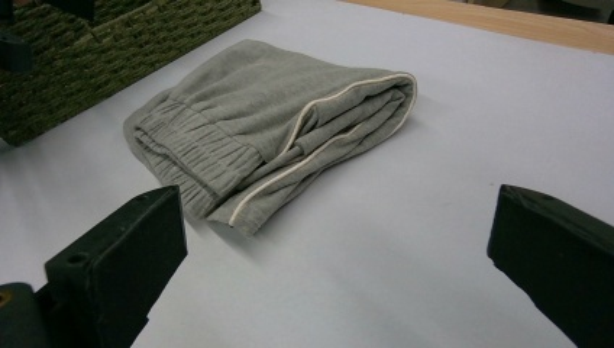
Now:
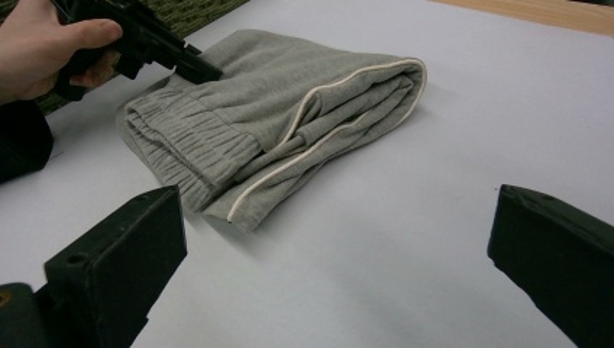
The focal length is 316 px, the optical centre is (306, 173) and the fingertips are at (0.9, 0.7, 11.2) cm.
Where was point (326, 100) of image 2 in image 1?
[323, 113]
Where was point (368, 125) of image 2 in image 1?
[362, 135]
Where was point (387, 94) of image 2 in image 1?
[380, 107]
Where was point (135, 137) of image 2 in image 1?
[143, 151]
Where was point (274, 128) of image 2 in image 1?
[274, 140]
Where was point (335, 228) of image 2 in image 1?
[331, 232]
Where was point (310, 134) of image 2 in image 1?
[307, 145]
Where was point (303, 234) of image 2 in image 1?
[301, 237]
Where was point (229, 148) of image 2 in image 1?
[232, 160]
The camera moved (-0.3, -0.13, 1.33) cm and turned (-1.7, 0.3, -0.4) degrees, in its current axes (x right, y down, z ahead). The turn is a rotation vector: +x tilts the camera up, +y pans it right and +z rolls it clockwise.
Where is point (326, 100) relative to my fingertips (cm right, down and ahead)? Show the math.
Match in image 1: (323, 113)
Lens distortion: small
Corrected for the turn = (323, 113) rotated by (1.7, -0.3, 0.4) degrees = (322, 103)
Disparity in x = 322 - 326 = -4 px, too small to triangulate
Depth by eye: about 21.6 cm
Right of the camera = (x - centre x) * depth / focal length = (326 - 306) * 21.6 / 316 = 1.4 cm
Down from the camera = (y - centre y) * depth / focal length = (100 - 173) * 21.6 / 316 = -5.0 cm
Offset = (right, down, depth) - fingertips = (1.4, -5.0, 21.6) - (0.9, 0.7, 11.2) = (0.5, -5.7, 10.4) cm
Between the fingers? no
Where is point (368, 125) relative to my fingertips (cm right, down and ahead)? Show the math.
Match in image 1: (362, 135)
Lens distortion: small
Corrected for the turn = (362, 135) rotated by (1.7, -0.3, 0.4) degrees = (361, 126)
Disparity in x = 361 - 368 = -7 px, too small to triangulate
Depth by eye: about 23.2 cm
Right of the camera = (x - centre x) * depth / focal length = (368 - 306) * 23.2 / 316 = 4.6 cm
Down from the camera = (y - centre y) * depth / focal length = (125 - 173) * 23.2 / 316 = -3.5 cm
Offset = (right, down, depth) - fingertips = (4.6, -3.5, 23.2) - (0.9, 0.7, 11.2) = (3.7, -4.2, 12.0) cm
Between the fingers? no
